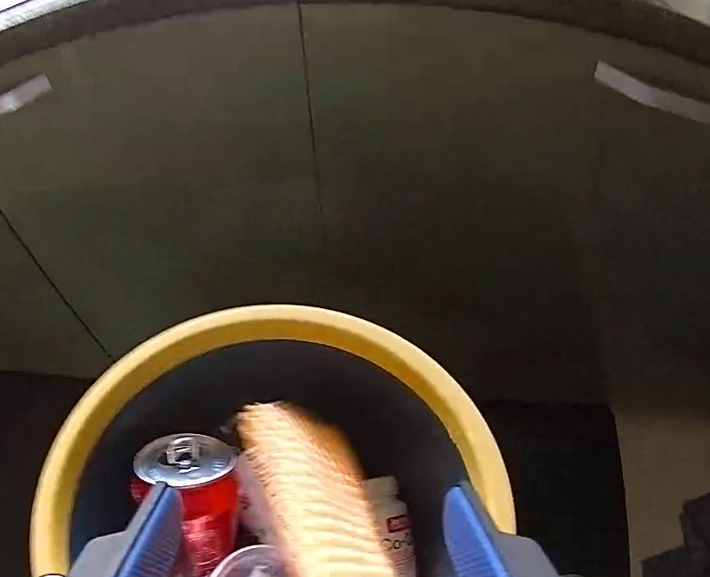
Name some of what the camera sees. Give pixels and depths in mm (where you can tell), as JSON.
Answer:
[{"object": "bin", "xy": [60, 478], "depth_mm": 203}, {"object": "orange foam net", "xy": [329, 534]}, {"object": "glossy red metal can", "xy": [192, 498], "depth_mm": 219}]

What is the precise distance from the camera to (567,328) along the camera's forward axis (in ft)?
2.14

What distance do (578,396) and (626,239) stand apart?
421 millimetres

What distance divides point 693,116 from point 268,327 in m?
0.39

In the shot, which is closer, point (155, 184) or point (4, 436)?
point (155, 184)

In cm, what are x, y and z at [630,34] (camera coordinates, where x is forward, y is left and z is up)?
(31.4, -22.2, 21.2)

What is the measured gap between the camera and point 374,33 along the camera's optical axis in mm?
350

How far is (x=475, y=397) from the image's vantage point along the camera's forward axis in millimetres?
842

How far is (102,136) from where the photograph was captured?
1.401 ft

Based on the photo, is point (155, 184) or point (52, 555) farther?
point (155, 184)

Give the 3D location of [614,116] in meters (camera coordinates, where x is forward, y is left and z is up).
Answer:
(0.384, -0.234, 0.162)

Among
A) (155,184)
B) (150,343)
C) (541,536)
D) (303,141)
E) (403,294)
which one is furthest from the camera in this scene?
(541,536)

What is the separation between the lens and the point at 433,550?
250 mm

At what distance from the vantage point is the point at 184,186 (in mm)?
484

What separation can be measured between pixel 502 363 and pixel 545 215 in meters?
0.31

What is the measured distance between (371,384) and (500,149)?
0.911 feet

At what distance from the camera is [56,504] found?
0.20m

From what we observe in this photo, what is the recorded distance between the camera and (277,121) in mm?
421
